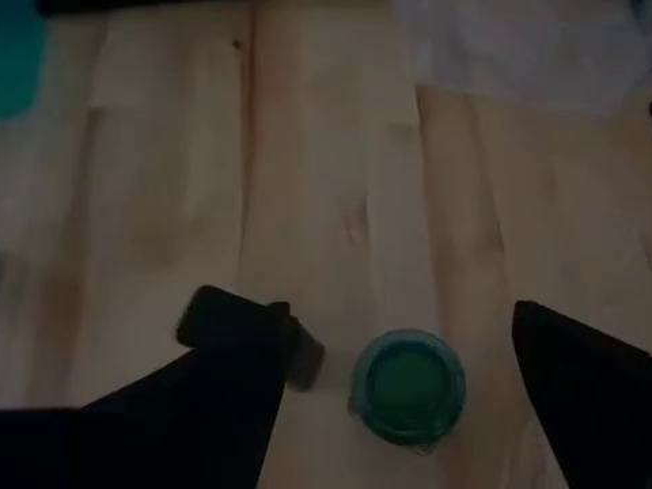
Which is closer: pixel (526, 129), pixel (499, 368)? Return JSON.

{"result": "pixel (499, 368)"}

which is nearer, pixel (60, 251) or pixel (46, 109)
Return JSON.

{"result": "pixel (60, 251)"}

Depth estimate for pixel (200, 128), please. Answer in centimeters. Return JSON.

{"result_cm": 37.1}

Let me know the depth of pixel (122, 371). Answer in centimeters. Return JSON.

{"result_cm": 30.2}

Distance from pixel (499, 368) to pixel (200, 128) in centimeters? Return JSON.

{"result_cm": 29.2}

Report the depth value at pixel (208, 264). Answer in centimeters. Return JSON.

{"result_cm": 32.2}

